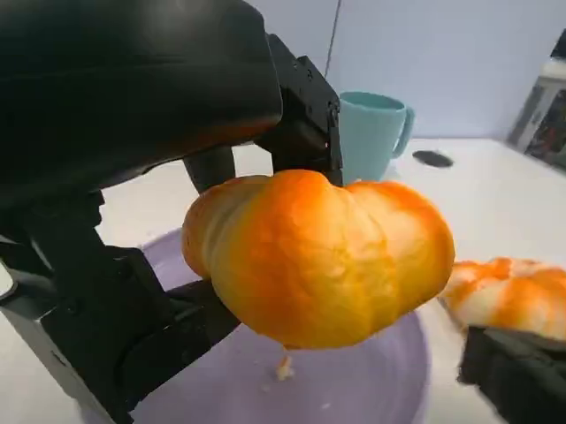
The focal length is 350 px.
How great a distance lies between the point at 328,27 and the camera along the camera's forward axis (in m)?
0.46

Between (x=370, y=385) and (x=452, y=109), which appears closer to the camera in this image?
(x=370, y=385)

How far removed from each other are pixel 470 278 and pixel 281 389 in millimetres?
161

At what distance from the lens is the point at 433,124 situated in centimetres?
60.5

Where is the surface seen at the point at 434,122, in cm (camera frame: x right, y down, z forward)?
(25.5, -15.9, 60.3)

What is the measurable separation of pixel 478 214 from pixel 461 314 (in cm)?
21.1

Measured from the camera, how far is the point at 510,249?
36.1cm

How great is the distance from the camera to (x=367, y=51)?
1.630ft

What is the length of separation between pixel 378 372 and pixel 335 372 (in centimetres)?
2.6

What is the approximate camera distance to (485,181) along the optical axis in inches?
19.75

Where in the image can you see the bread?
(318,256)

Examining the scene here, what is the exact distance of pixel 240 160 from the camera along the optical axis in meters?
0.46

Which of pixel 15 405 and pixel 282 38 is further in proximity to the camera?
pixel 282 38

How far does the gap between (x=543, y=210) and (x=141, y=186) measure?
0.49m

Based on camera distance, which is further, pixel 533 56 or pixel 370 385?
pixel 533 56

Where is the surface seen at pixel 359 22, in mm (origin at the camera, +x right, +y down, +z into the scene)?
(97, -261, 470)

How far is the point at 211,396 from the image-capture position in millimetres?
192

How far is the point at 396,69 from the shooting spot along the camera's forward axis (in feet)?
1.72
